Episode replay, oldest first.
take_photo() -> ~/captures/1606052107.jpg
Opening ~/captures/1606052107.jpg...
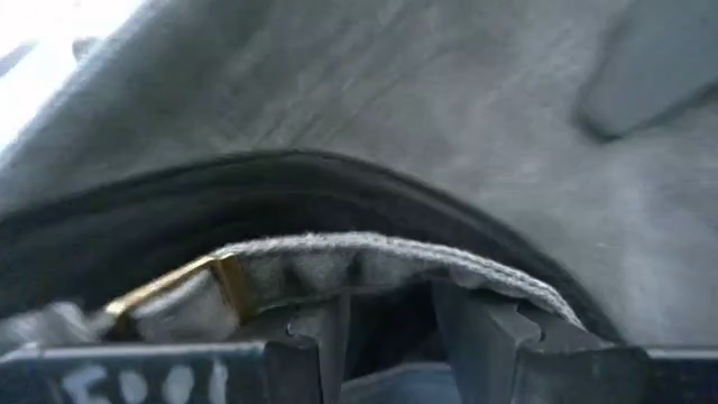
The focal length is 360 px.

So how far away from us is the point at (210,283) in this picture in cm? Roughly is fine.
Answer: 7
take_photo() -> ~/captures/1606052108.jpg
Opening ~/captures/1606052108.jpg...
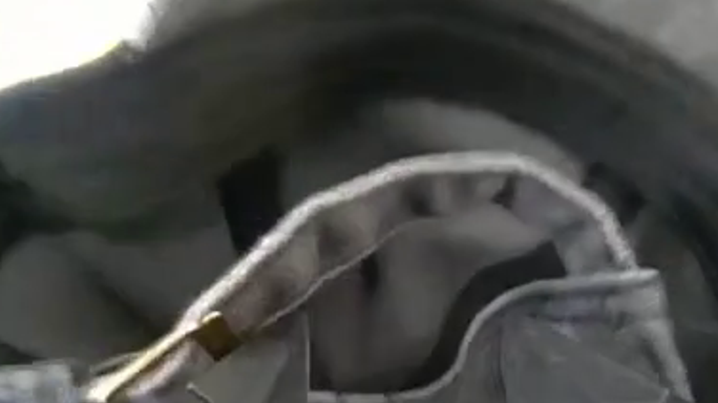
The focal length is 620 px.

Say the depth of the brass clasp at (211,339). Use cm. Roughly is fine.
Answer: 9
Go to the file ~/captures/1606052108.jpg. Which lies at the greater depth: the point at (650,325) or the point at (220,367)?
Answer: point at (650,325)
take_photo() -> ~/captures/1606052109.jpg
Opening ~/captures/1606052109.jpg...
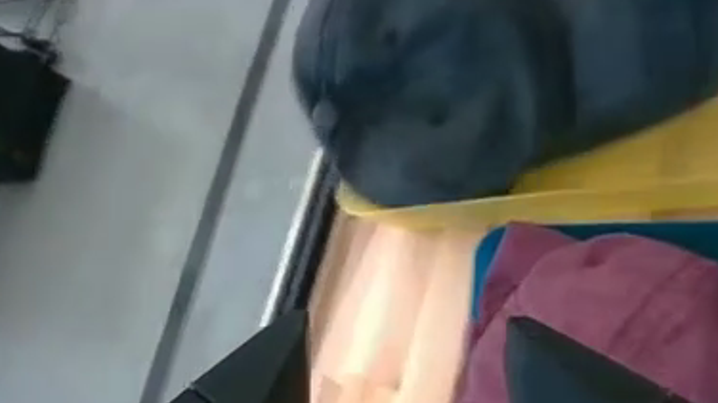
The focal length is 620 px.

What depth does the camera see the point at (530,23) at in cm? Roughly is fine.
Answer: 32
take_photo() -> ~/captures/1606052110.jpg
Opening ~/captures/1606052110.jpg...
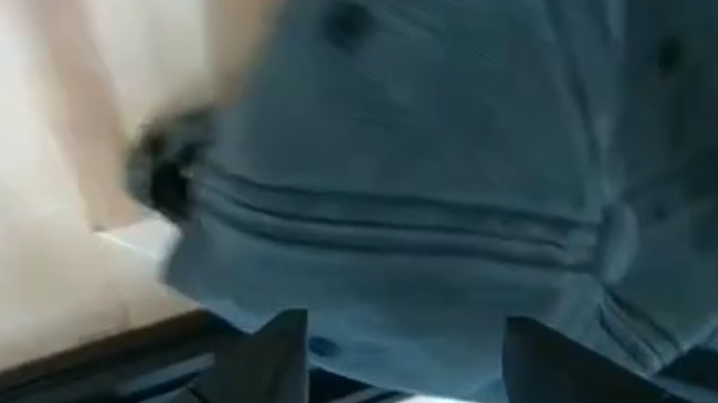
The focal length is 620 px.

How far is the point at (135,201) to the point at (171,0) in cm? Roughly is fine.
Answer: 6
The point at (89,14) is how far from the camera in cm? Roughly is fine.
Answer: 15
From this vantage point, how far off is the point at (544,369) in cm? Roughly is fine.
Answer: 9
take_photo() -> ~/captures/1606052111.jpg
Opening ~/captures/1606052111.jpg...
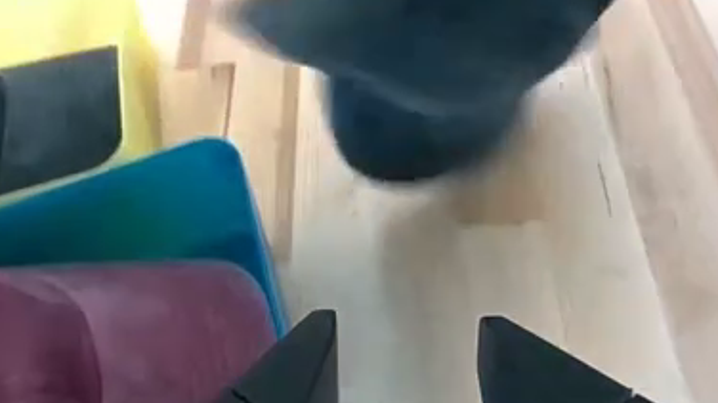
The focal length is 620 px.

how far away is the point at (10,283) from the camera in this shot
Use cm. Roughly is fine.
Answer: 25
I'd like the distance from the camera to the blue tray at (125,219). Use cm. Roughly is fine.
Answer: 31
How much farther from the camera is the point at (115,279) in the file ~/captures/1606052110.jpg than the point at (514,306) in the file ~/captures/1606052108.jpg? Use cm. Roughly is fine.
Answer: 9
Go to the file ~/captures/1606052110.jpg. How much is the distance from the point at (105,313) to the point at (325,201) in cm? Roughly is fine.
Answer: 11
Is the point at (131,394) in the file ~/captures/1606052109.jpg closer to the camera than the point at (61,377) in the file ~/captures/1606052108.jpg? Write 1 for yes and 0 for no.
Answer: 0
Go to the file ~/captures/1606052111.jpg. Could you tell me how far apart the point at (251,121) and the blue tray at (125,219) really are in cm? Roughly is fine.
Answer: 11
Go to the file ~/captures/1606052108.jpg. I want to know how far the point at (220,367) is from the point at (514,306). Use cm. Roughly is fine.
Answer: 5
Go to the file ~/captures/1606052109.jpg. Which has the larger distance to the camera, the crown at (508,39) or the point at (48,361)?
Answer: point at (48,361)
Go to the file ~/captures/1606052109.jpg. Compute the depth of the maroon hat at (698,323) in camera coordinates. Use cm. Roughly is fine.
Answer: 23
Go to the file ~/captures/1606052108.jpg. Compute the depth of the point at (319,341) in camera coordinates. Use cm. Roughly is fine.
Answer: 11
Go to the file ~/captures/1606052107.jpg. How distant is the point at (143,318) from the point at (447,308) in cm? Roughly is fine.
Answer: 7
